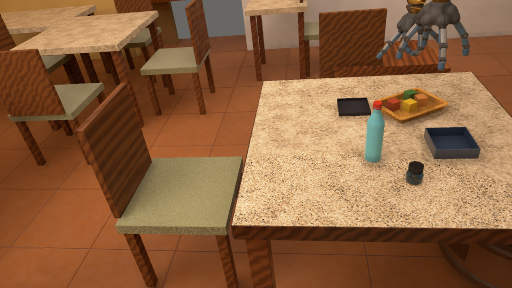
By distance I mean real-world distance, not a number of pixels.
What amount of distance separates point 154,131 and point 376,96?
1.982m

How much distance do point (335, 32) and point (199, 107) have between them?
137.3 cm

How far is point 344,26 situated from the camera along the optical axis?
2.285 meters

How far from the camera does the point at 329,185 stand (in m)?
1.205

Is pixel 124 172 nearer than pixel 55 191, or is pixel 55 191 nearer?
pixel 124 172

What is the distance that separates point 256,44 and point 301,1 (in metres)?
0.551

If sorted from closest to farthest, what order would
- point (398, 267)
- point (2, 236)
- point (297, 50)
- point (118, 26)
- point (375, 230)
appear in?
point (375, 230) → point (398, 267) → point (2, 236) → point (118, 26) → point (297, 50)

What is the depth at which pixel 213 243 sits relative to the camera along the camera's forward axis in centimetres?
201.7

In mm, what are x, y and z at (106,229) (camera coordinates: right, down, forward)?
(-882, 505, 2189)

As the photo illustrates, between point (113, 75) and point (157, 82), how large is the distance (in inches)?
18.31

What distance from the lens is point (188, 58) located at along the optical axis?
10.297 ft

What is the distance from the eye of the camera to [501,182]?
44.76 inches

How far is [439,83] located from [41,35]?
10.082 ft

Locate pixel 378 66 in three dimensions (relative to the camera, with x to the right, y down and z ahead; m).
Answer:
(0.786, -0.497, 2.379)

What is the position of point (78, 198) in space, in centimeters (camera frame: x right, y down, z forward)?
(-117.5, 36.1, 245.4)

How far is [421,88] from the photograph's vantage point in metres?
1.683

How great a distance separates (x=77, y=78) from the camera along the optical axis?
12.120 feet

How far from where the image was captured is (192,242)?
6.685ft

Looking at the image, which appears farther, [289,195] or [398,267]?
[398,267]

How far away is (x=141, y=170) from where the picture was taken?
1.801 meters

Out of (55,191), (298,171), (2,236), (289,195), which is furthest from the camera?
(55,191)

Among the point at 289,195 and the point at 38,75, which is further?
the point at 38,75

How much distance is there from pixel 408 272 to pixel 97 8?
14.055 ft
